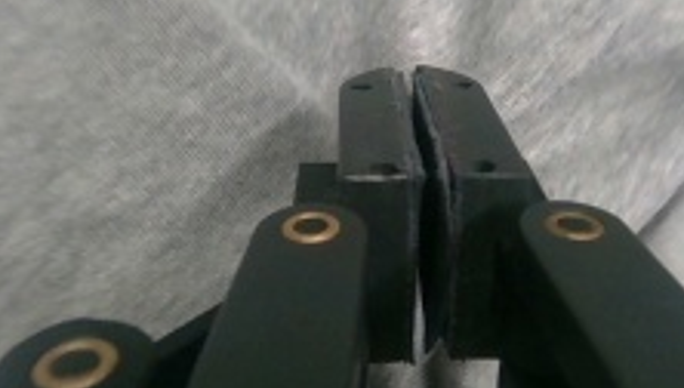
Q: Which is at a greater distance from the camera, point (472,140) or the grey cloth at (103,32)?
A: grey cloth at (103,32)
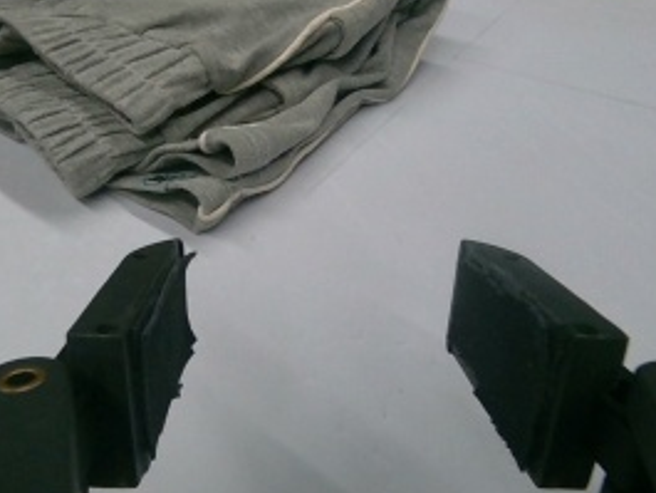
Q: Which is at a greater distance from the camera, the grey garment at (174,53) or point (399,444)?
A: grey garment at (174,53)
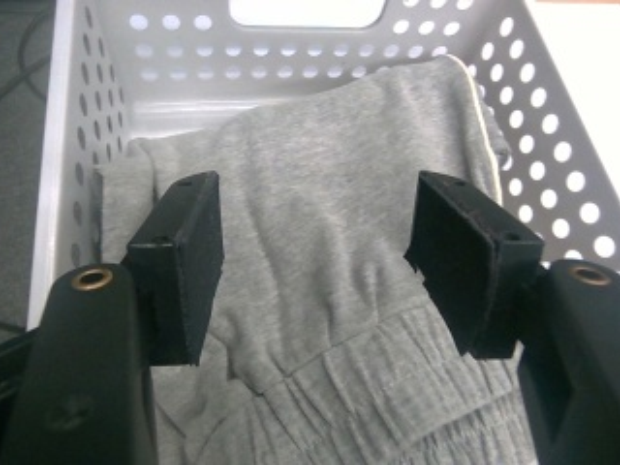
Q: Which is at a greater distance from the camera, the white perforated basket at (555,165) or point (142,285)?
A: white perforated basket at (555,165)
